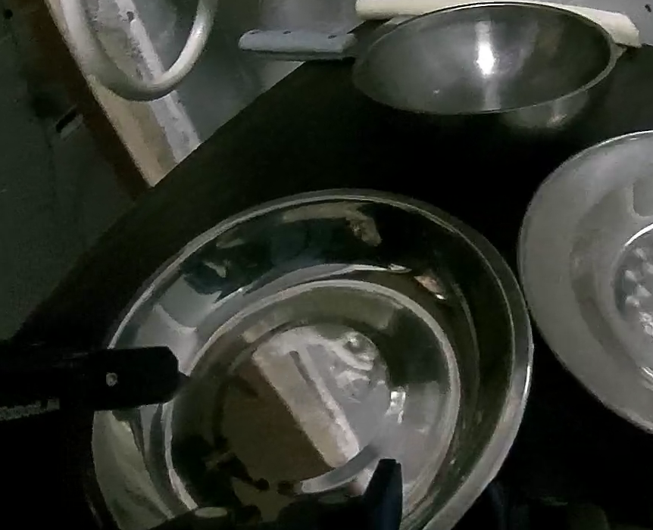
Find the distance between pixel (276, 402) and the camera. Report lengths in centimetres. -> Estimated at 19.3 cm.
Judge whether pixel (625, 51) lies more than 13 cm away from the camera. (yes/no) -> Yes.
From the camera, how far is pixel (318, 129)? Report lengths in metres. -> I'd estimate 0.325 m.
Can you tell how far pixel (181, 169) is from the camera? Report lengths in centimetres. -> I'd say 34.4 cm.
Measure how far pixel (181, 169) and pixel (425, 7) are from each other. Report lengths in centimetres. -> Roughly 22.0 cm.
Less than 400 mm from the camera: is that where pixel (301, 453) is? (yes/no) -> Yes.
